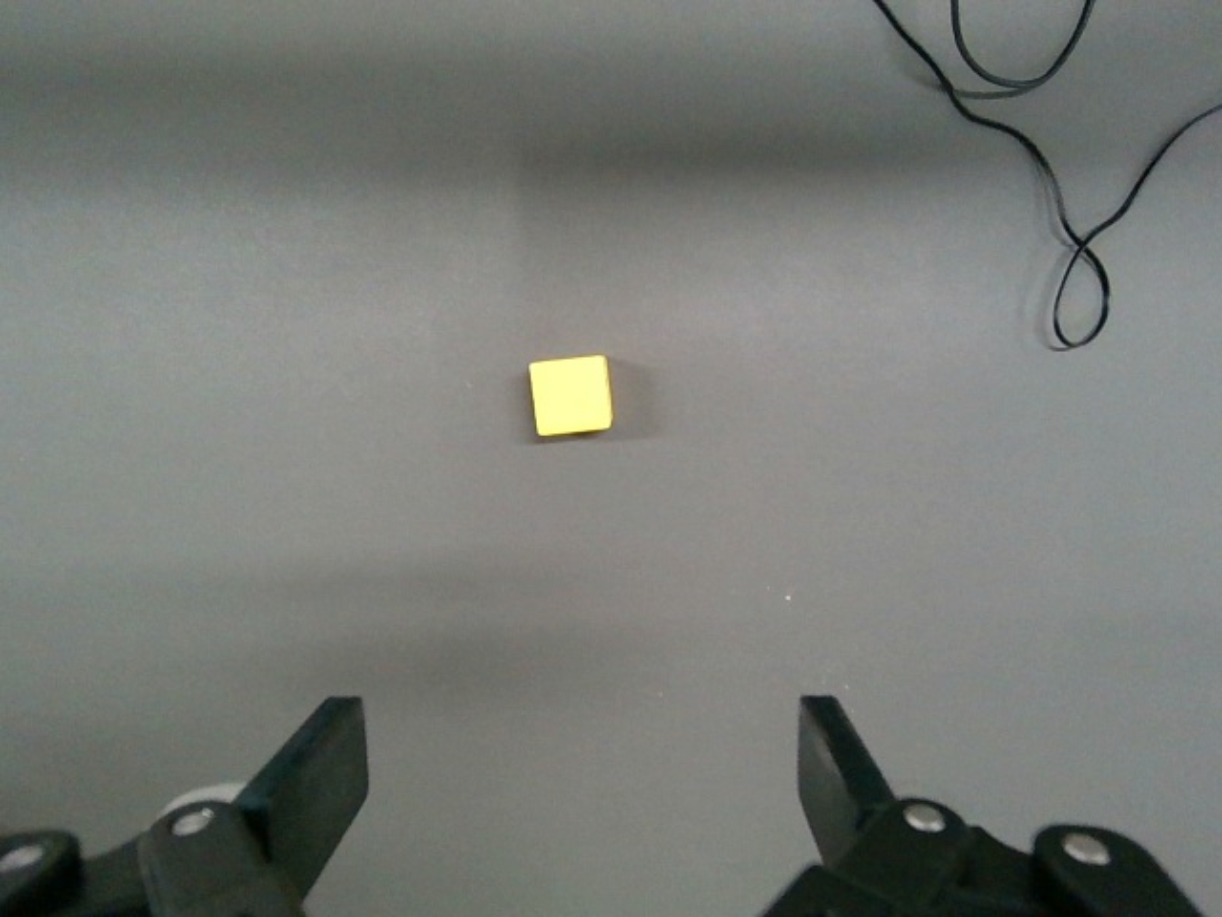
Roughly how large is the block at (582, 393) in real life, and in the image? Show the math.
Physical span ≈ 5.2 cm
Edges: (534, 399), (610, 391)
Apparent span = √((610 − 534)² + (399 − 391)²) = 76 px
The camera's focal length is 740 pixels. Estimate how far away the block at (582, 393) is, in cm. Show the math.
Depth = focal length × physical span / apparent span = 740 × 5.2 / 76 = 50.6 cm
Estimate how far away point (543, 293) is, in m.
0.543
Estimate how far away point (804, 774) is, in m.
0.145
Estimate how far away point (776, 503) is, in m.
0.560
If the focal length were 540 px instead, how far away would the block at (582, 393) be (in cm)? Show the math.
Depth = focal length × physical span / apparent span = 540 × 5.2 / 76 = 36.9 cm
